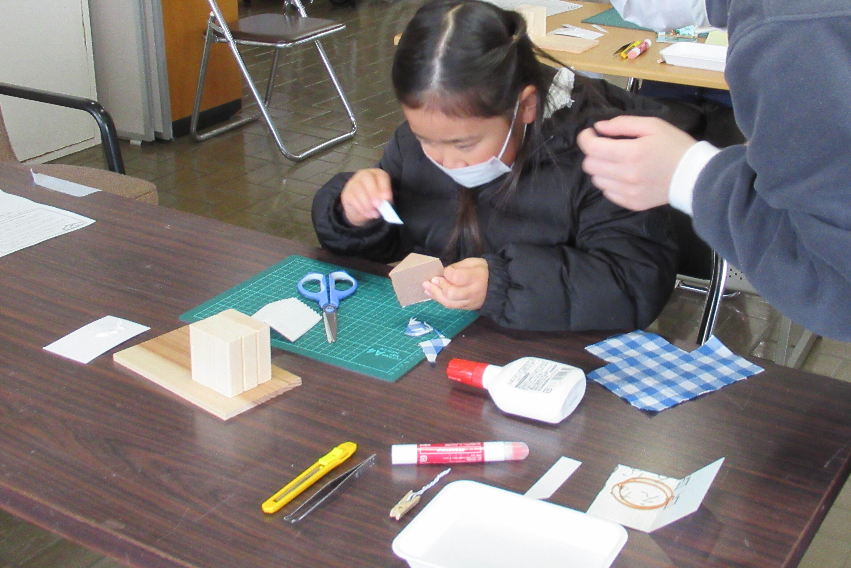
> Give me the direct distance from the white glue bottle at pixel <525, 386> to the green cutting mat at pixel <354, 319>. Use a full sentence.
The direct distance between the white glue bottle at pixel <525, 386> and the green cutting mat at pixel <354, 319> works out to 28.4 cm.
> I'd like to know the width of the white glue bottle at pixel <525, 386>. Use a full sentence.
The span of the white glue bottle at pixel <525, 386> from edge to edge is 6.3 cm.
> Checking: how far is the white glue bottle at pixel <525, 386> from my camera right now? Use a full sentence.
The depth of the white glue bottle at pixel <525, 386> is 152.5 cm.
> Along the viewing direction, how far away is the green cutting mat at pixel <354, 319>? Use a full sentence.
The green cutting mat at pixel <354, 319> lies at roughly 172.0 cm from the camera.
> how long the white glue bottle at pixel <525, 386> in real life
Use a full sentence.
Tip to tip, the white glue bottle at pixel <525, 386> measures about 14.7 cm.
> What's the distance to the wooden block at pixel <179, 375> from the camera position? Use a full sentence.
The wooden block at pixel <179, 375> appears at a camera distance of 157.2 cm.
